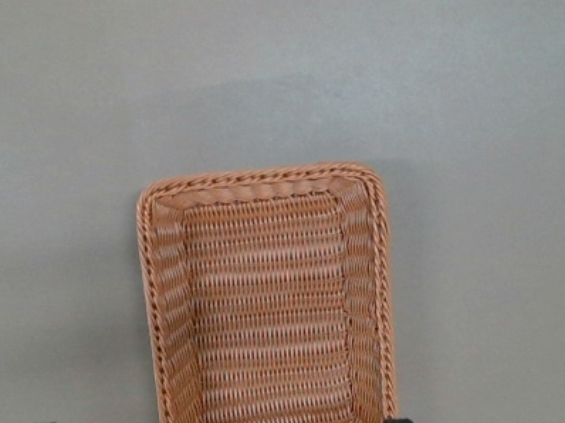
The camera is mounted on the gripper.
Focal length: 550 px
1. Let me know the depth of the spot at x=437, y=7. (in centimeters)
57.6 centimeters.
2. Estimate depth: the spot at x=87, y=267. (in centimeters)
59.4 centimeters.
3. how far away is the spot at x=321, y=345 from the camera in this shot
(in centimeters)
61.1 centimeters.
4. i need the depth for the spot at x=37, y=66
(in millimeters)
570 millimeters.
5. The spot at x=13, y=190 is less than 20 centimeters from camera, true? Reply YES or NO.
NO.
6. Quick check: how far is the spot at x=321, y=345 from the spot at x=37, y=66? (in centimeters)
42.9 centimeters.
